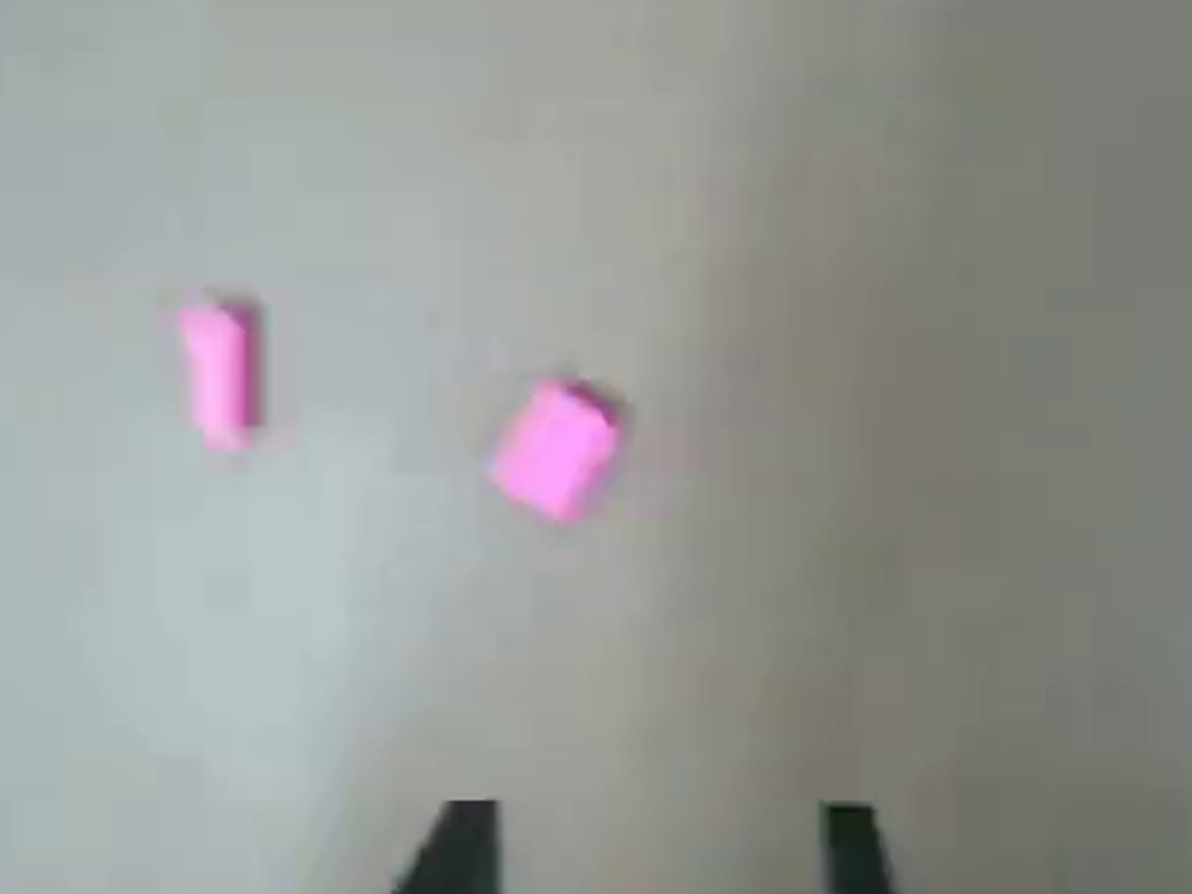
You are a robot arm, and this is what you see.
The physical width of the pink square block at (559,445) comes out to 2.9cm.
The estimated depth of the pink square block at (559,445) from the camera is 32.8cm.
